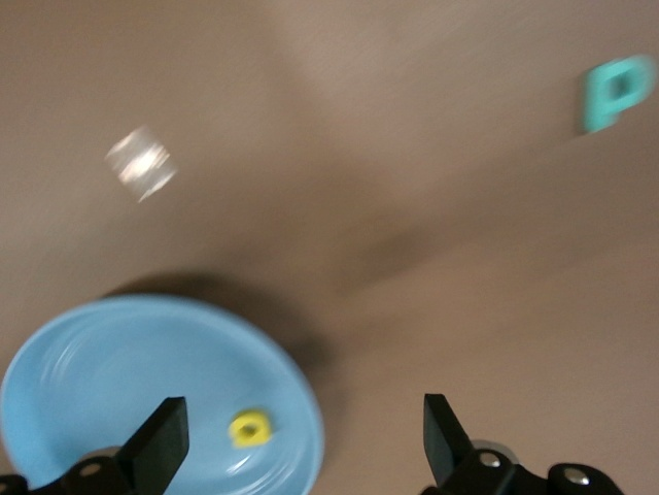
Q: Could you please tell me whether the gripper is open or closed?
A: The gripper is open.
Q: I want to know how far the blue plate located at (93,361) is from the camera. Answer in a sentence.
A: I'd say 25.0 cm.
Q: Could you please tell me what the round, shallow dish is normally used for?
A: Serving or holding food.
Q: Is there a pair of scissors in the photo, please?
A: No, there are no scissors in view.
